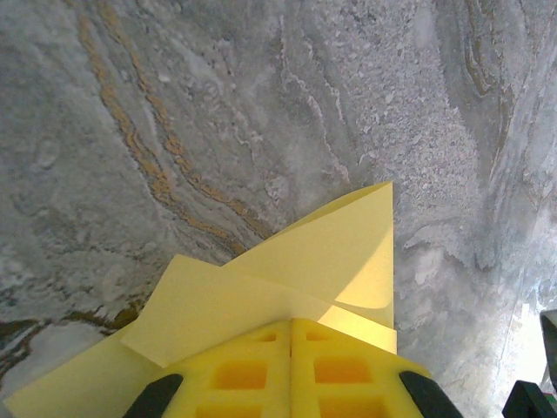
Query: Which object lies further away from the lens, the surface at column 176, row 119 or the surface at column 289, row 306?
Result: the surface at column 289, row 306
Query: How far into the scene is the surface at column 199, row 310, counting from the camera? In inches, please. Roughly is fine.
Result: 3in
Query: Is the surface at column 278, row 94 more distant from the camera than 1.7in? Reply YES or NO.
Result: YES
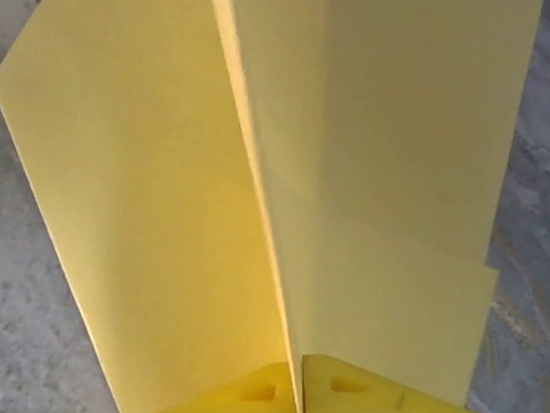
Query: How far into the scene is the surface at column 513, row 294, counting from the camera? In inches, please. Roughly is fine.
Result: 5in
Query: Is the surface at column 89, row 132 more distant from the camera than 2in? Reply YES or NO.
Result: YES
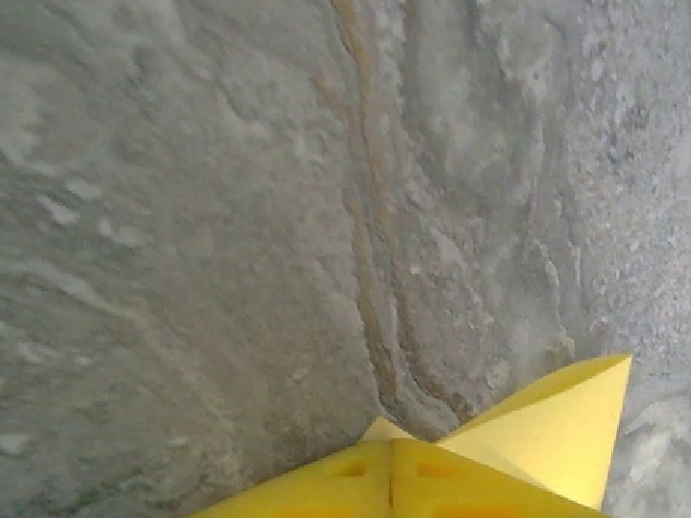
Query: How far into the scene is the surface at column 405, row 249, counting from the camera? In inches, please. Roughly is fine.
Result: 3in
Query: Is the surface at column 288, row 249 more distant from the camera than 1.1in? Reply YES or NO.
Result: YES
